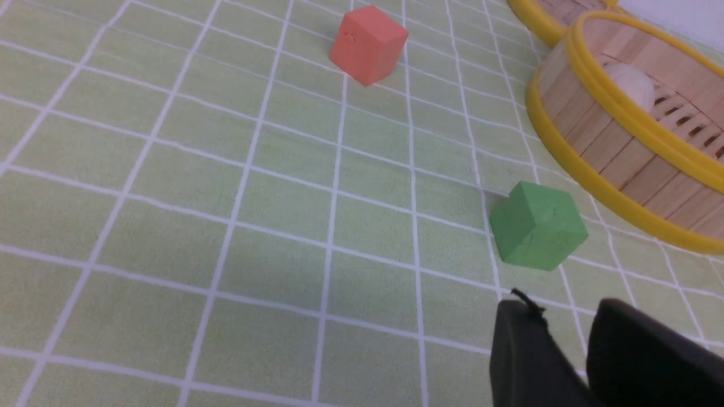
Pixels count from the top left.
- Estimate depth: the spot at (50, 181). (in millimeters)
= 219
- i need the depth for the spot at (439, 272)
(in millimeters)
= 267
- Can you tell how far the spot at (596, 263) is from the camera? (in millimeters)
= 322
